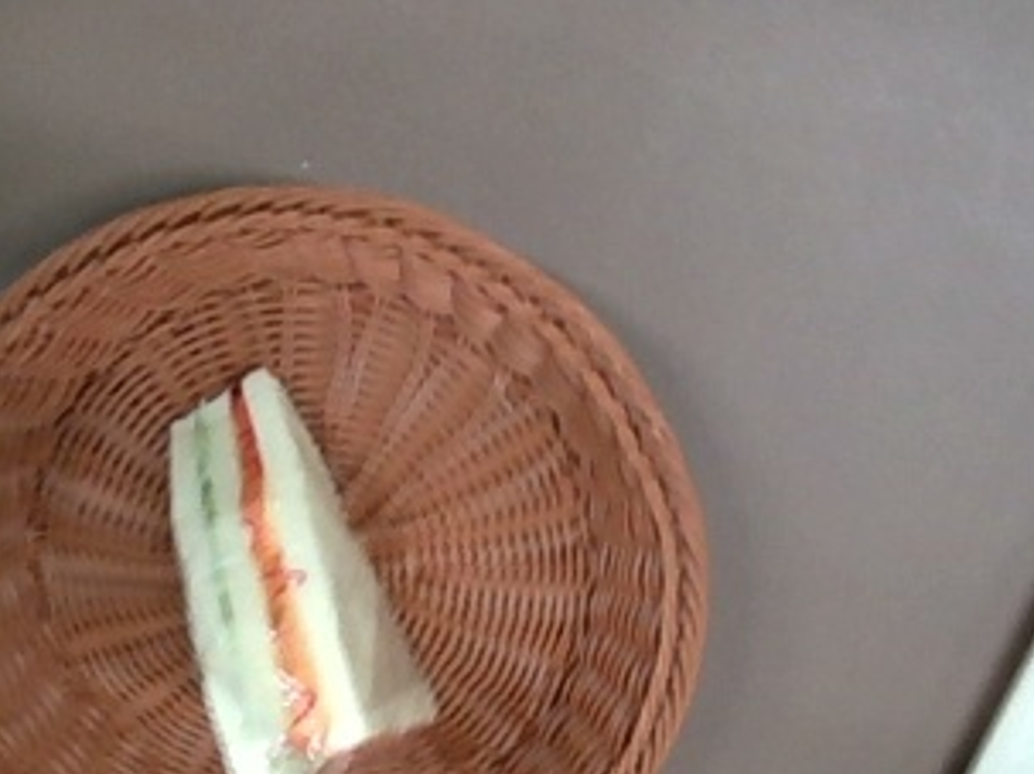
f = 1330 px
Question: If a gripper carried one of them right in front of its camera, which would leave less of the scene visible, the sandwich or the basket at column 15, row 639?
Answer: the basket

Question: If the sandwich were slid straight up to the top edge of the photo, would it still be in the left half?
Answer: yes

